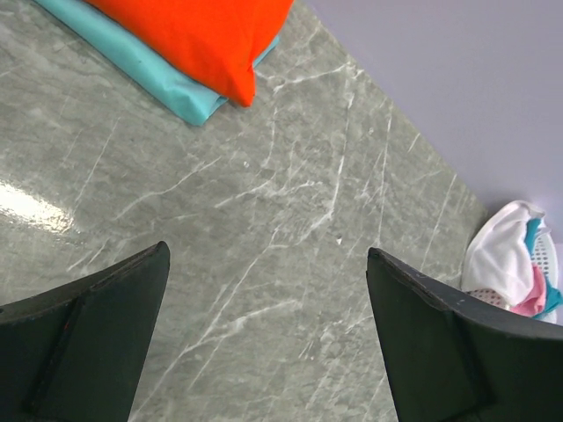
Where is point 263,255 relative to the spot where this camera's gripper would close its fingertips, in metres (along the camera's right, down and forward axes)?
(-0.014, 0.032, 0.257)

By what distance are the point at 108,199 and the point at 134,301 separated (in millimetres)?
225

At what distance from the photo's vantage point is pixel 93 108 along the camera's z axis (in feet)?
1.015

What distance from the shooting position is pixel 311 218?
1.508 feet

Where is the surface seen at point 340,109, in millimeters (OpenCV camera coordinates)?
(91, -157, 519)

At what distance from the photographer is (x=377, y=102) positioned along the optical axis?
1.899ft

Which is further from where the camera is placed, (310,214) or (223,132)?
(310,214)

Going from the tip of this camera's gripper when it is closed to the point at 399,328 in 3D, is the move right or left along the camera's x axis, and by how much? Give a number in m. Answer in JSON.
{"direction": "right", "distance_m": 0.043}

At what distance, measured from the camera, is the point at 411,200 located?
2.007 ft

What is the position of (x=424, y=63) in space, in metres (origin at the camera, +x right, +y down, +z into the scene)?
(0.222, -0.230, 0.526)

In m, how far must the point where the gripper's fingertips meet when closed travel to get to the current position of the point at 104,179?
0.226

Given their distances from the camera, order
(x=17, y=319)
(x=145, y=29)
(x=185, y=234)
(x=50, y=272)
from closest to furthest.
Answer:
(x=17, y=319), (x=50, y=272), (x=145, y=29), (x=185, y=234)

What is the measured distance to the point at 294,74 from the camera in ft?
1.531

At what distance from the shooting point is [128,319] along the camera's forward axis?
0.111 m

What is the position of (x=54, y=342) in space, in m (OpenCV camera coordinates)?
(-0.050, 0.029, 0.075)

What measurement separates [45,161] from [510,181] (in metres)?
0.788

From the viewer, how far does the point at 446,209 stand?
0.687 m

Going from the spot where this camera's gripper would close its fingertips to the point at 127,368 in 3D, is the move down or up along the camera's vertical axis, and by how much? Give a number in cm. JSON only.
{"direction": "down", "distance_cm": 3.3}

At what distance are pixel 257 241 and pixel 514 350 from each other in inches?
13.96

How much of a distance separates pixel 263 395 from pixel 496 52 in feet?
1.781

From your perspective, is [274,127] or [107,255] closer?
[107,255]

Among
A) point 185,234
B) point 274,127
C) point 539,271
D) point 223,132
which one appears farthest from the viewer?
point 539,271

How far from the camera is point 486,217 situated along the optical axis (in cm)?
79.9

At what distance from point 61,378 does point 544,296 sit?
0.748 metres

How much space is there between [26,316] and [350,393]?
1.585 ft

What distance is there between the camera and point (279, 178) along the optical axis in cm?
43.3

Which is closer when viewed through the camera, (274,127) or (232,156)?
(232,156)
